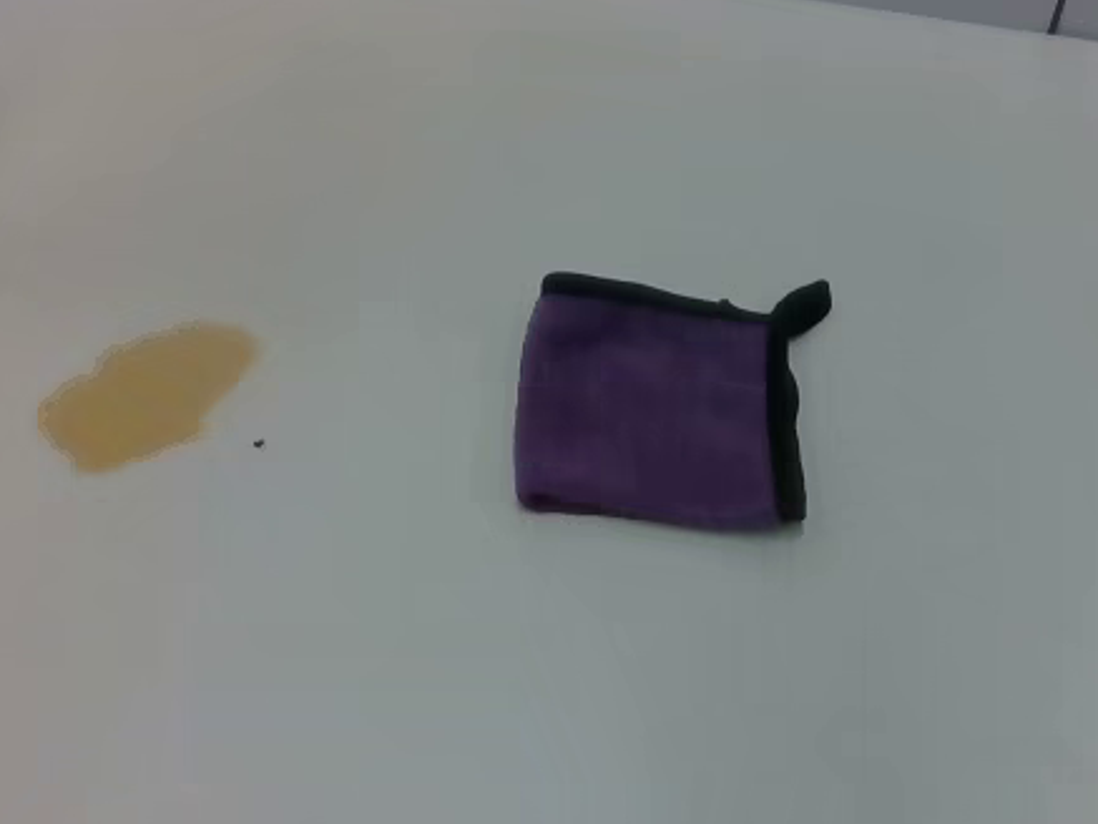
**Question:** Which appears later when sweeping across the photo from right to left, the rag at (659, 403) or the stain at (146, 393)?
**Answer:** the stain

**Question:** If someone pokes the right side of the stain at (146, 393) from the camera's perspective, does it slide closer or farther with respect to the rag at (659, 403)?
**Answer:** farther

